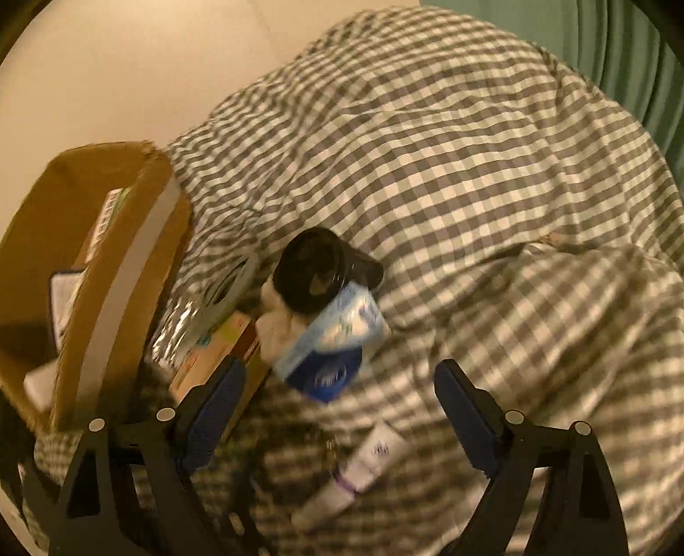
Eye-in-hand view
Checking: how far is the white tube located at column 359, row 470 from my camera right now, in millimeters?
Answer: Around 147 mm.
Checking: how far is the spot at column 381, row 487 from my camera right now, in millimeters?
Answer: Around 135 mm.
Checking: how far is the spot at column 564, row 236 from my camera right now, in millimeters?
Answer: Around 153 mm.
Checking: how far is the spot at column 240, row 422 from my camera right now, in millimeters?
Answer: Around 190 mm.
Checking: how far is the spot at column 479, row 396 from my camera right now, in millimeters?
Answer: Around 75 mm.
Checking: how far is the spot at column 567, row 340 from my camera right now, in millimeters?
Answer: Around 124 mm.
